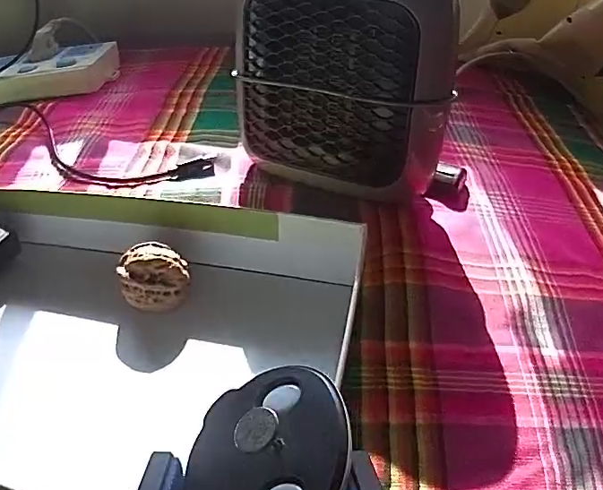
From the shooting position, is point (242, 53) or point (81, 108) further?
point (81, 108)

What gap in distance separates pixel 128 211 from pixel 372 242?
0.390 ft

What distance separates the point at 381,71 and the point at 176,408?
17.7 cm

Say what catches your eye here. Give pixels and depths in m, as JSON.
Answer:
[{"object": "black remote fob", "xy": [267, 472], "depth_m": 0.102}]

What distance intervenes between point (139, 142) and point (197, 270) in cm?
15.0

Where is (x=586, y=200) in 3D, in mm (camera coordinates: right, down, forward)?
(187, -35, 328)

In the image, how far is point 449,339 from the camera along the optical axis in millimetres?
228

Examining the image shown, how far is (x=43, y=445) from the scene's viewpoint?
0.18 m

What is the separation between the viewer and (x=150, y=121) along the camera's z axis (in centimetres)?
39.1

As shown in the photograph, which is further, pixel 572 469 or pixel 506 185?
pixel 506 185

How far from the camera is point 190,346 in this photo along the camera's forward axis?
21.7cm

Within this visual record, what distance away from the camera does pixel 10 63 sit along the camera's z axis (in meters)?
0.43

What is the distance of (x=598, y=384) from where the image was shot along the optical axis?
0.685ft

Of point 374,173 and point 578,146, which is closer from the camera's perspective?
point 374,173

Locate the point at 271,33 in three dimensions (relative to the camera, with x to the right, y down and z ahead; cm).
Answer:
(-1.4, -10.8, 26.6)

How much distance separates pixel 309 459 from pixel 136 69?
0.47m

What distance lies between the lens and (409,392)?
0.666 ft

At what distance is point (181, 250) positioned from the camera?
0.832ft
